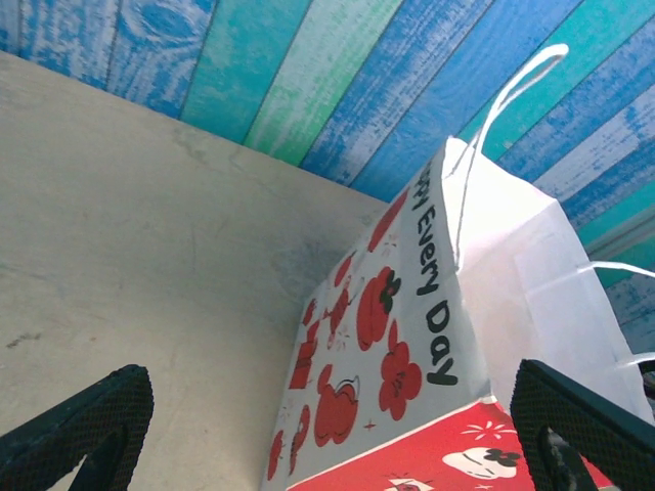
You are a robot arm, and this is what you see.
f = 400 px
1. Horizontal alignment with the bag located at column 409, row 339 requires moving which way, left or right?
right
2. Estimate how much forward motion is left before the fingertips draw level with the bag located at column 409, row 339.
10.0 cm
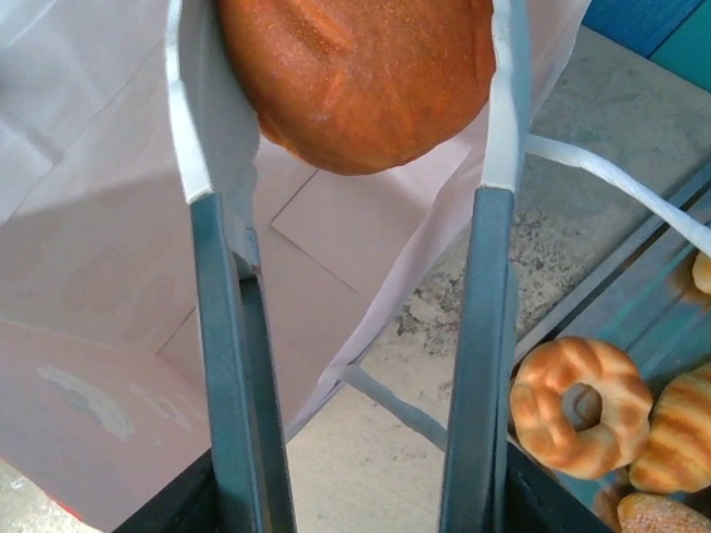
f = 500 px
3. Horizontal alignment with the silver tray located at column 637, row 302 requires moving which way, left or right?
right
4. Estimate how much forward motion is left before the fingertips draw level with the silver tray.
28.9 cm
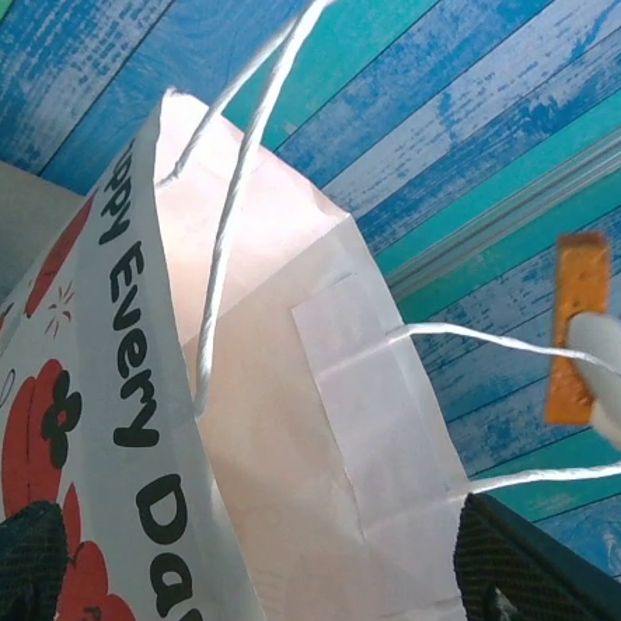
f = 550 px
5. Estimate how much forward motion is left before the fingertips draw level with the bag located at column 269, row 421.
15.6 cm
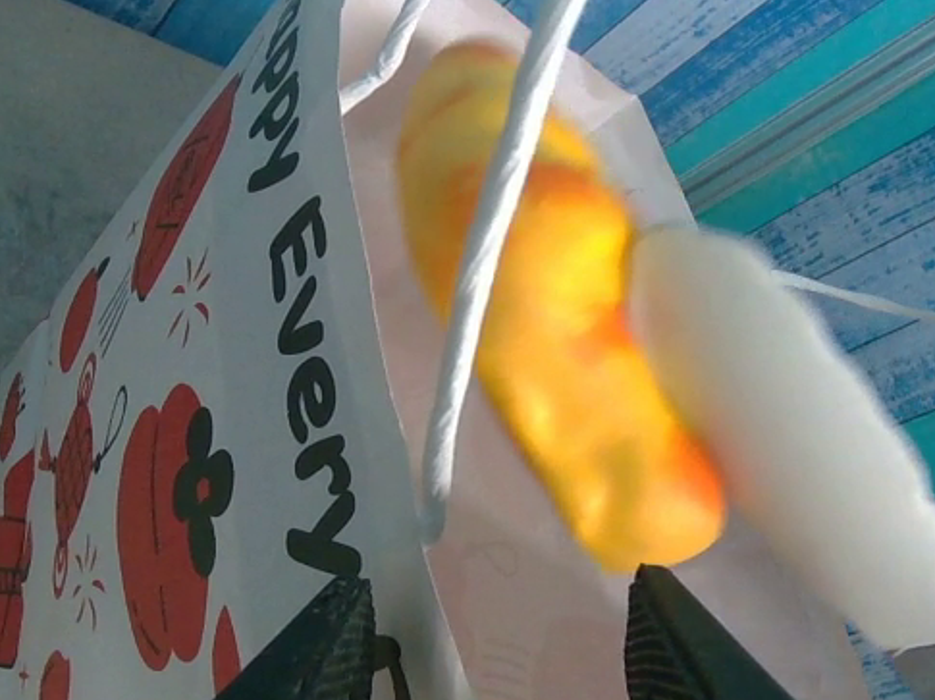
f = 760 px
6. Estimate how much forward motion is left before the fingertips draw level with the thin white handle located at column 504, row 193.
3.4 cm
